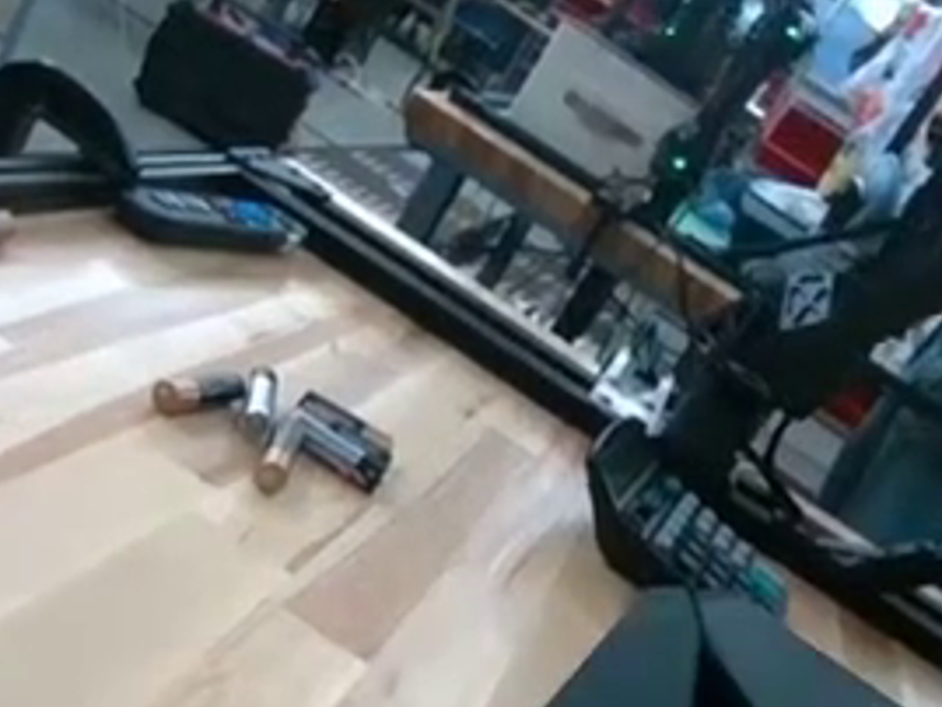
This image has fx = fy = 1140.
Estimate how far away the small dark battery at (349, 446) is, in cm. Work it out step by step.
Real size ~ 5.2 cm
Endpoints: (295, 414), (388, 470)
Apparent size = sqrt((388 - 295)**2 + (470 - 414)**2) = 109 px
Depth = focal length * real size / apparent size = 1140 * 5.2 / 109 = 54.4 cm
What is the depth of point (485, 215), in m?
1.963
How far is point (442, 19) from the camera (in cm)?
440.3
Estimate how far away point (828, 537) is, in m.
0.795
